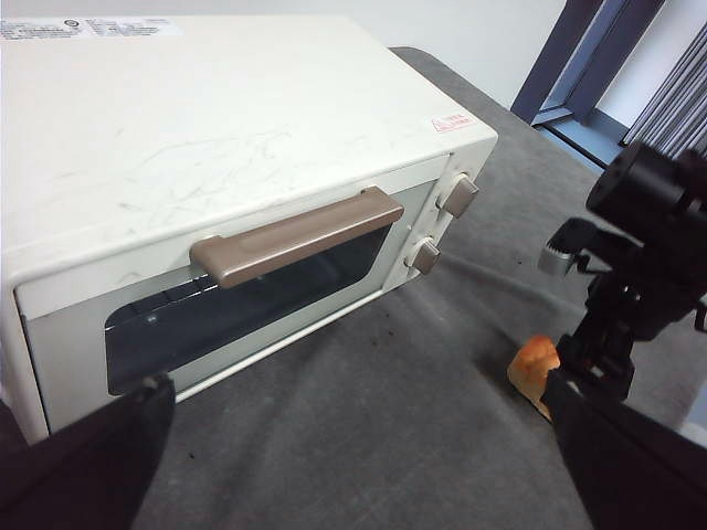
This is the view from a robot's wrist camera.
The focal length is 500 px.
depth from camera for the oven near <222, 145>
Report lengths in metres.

0.286 m

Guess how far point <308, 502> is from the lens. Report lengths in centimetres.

36.8 cm

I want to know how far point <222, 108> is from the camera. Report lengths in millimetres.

312 mm

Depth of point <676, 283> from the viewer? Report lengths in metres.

0.355 m

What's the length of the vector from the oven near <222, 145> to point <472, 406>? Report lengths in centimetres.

33.2 cm

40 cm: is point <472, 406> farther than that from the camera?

Yes

